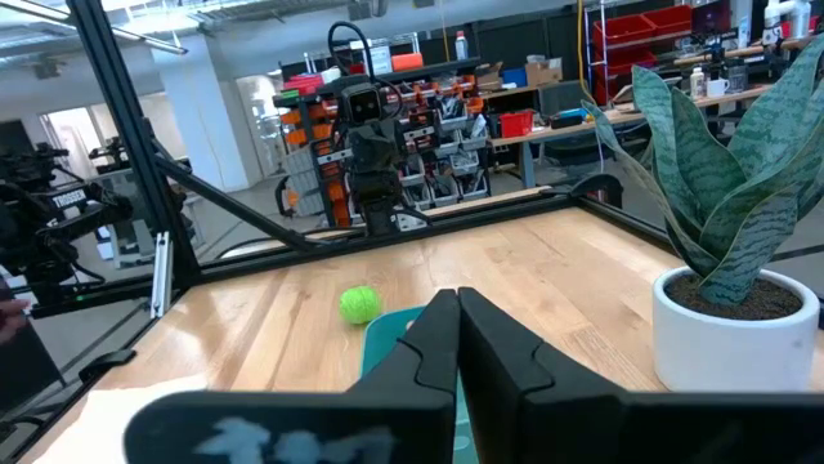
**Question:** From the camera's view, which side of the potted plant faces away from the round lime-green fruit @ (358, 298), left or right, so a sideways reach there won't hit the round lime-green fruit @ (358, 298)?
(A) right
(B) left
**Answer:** (A)

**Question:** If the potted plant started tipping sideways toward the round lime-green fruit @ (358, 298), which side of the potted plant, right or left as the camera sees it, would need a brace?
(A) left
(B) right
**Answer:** (A)

